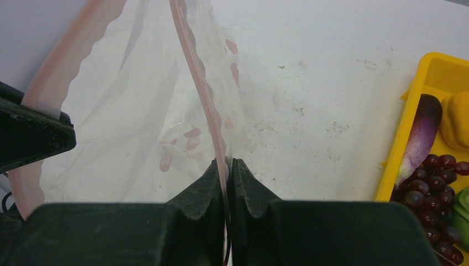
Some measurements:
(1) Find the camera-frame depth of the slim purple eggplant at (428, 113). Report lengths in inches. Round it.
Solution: 13 in
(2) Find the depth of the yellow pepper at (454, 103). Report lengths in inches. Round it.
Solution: 13 in
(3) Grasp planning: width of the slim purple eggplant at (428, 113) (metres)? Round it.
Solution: 0.03 m
